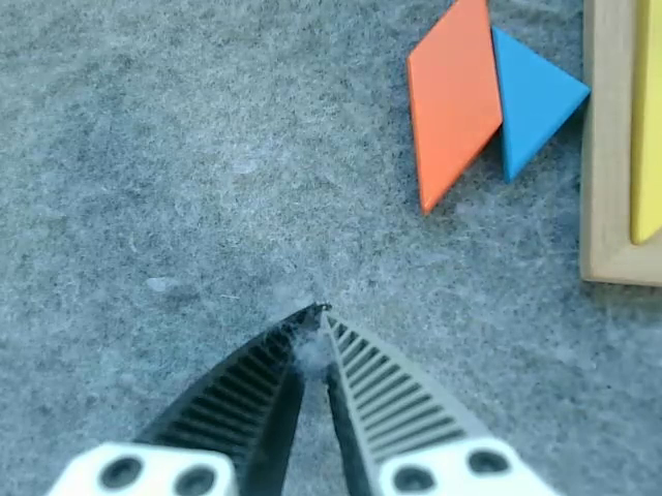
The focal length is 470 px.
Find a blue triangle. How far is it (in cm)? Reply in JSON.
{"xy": [533, 93], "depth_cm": 13.2}
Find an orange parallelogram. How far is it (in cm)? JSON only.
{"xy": [452, 98], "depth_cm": 13.5}
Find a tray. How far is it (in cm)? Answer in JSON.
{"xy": [605, 155], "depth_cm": 12.6}
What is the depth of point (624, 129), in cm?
12.6
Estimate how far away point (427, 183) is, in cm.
13.2
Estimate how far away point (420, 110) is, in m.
0.14
